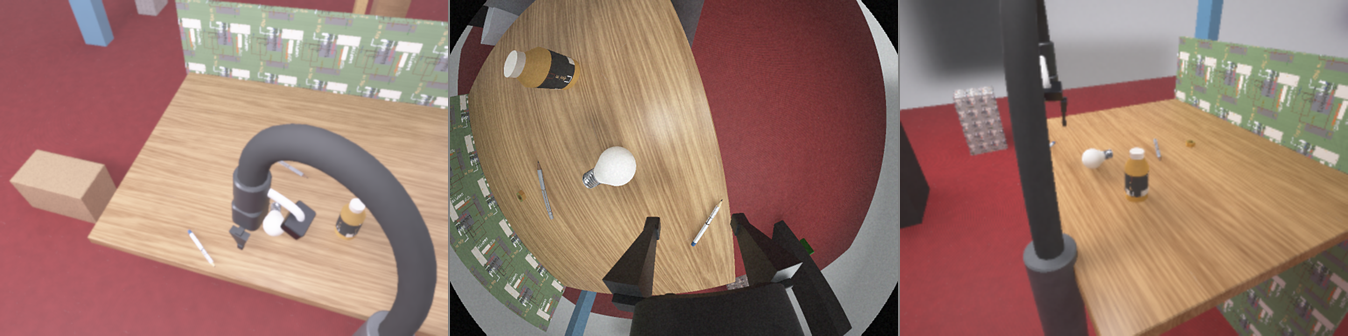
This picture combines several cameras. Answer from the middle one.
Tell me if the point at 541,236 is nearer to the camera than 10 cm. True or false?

false

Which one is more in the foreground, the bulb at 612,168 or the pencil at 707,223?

bulb

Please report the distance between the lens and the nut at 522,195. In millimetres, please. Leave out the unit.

249

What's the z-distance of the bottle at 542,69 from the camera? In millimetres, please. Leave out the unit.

105

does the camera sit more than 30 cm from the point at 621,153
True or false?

false

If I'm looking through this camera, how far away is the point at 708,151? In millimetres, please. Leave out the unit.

221

